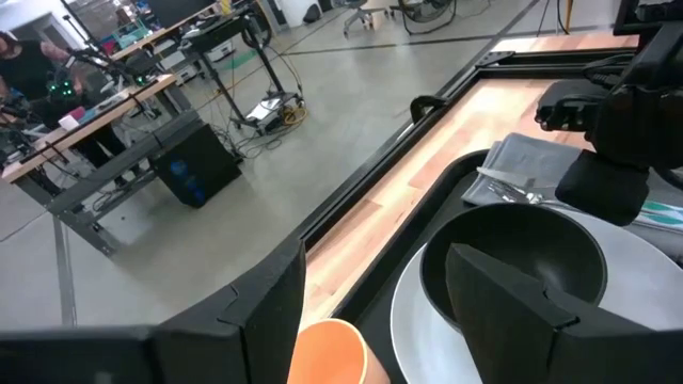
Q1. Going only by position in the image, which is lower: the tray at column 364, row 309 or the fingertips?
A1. the tray at column 364, row 309

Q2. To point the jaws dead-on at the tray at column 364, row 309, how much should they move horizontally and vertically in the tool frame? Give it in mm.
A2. right: 13 millimetres, then down: 218 millimetres

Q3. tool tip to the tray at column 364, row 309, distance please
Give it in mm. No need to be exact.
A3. 331 millimetres

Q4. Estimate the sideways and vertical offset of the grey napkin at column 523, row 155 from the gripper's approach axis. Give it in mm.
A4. right: 231 millimetres, then down: 53 millimetres

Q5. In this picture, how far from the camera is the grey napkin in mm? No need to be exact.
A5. 467 millimetres

